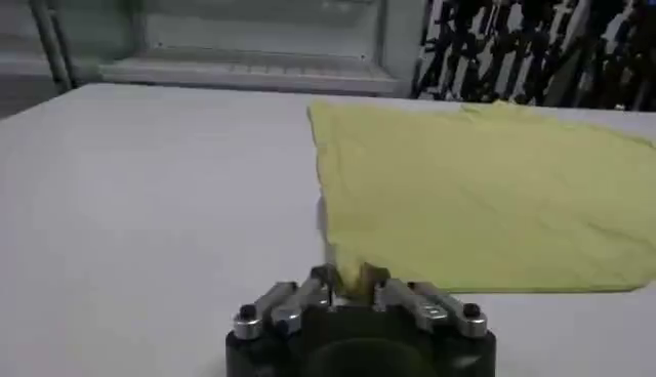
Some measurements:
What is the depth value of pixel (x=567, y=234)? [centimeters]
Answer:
Roughly 29.7 cm
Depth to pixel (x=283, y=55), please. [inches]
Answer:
Roughly 51.1 in
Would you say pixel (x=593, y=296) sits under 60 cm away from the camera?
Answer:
Yes
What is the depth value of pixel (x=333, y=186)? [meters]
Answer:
Roughly 0.337 m
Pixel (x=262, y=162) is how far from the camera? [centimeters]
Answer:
Roughly 38.3 cm
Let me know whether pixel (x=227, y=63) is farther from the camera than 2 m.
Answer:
No
